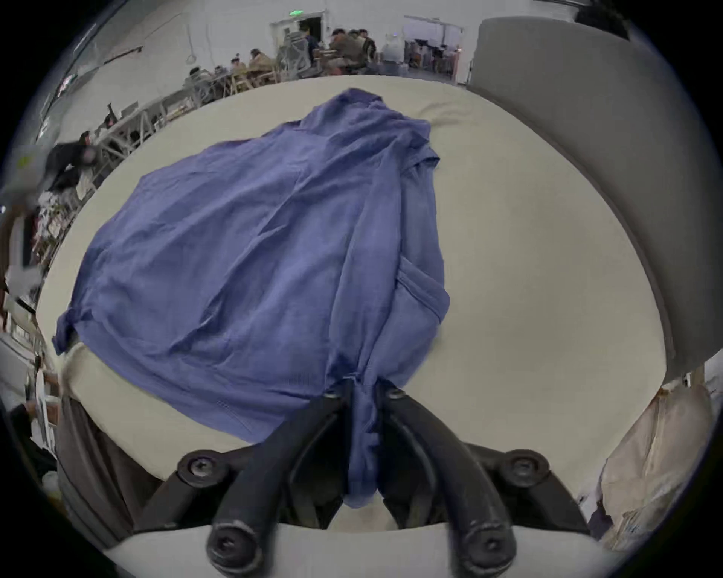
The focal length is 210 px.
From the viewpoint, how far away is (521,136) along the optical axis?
1.489 feet
